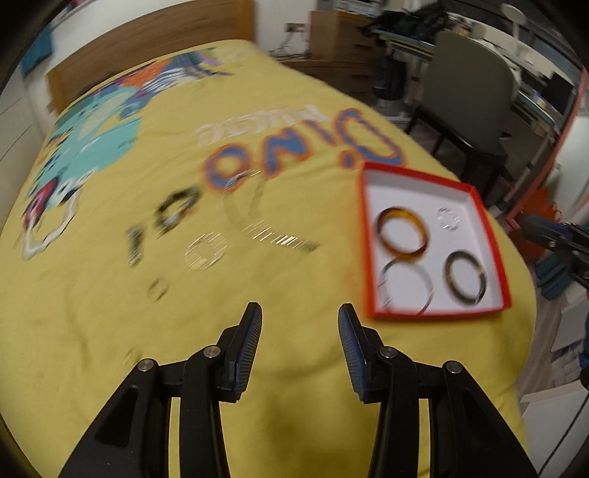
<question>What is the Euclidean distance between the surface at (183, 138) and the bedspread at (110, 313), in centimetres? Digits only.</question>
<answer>35.2</answer>
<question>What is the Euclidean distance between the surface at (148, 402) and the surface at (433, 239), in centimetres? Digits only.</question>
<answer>32.8</answer>
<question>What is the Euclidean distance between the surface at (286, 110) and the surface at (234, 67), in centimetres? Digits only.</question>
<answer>65.9</answer>
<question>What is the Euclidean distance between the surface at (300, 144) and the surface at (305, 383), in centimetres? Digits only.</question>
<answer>34.1</answer>
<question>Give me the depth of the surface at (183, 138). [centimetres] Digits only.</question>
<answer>37.5</answer>
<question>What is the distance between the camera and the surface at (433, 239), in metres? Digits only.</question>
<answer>0.272</answer>
